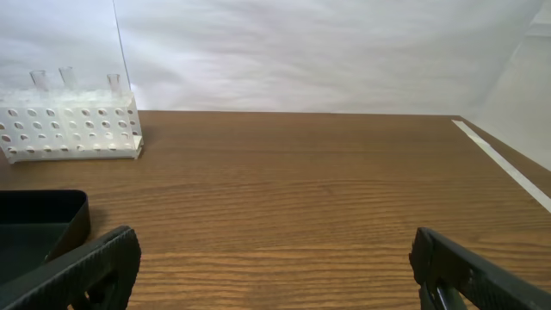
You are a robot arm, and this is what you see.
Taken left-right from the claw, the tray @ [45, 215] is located 10.5 inches left.
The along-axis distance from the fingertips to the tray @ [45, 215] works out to 5.4 inches.
